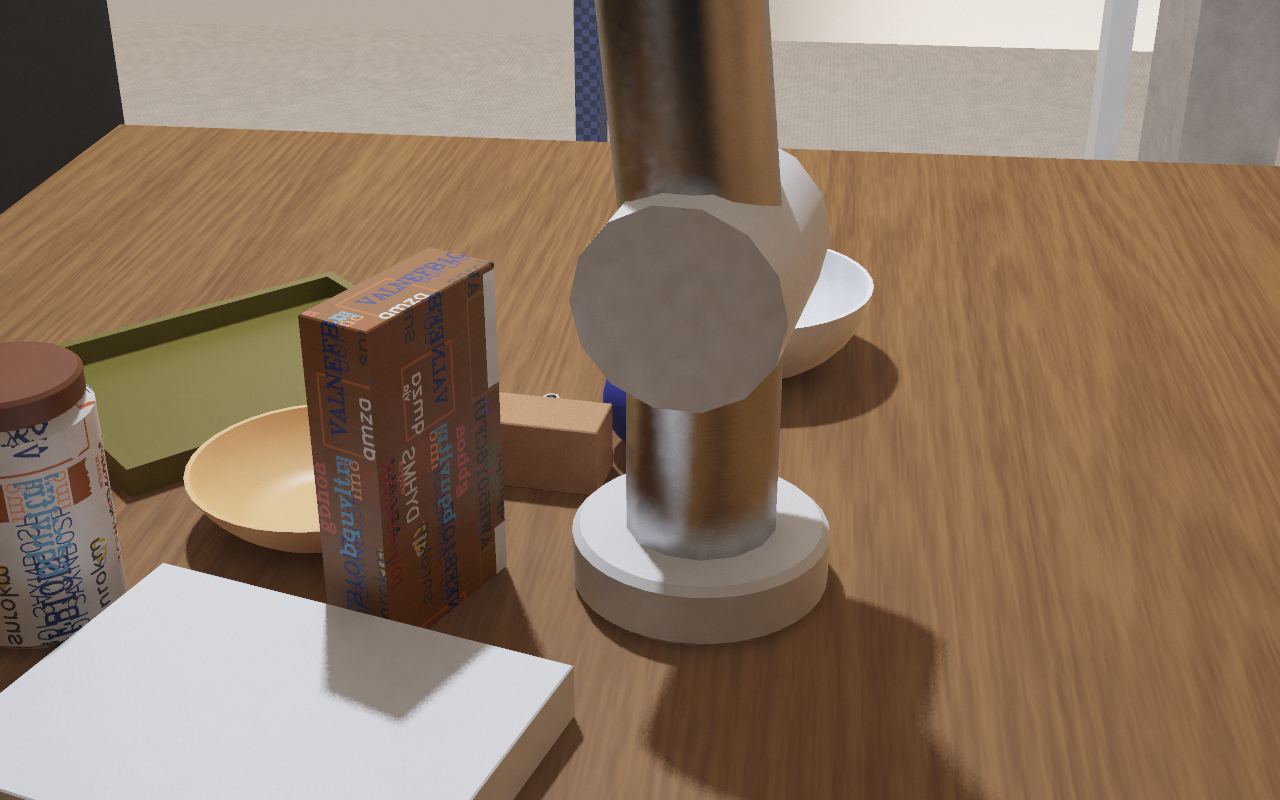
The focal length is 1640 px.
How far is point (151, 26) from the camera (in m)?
5.502
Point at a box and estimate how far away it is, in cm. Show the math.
Pixel: (407, 437)
Endpoints: (394, 265), (410, 624)
Span in pixels = √((410 − 394)² + (624 − 265)²) = 359 px
Physical span ≈ 17.7 cm
Distance from the camera = focal length × physical span ÷ span in pixels = 1640 × 17.7 ÷ 359 = 80.9 cm
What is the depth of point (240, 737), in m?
0.705
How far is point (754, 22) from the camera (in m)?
0.718
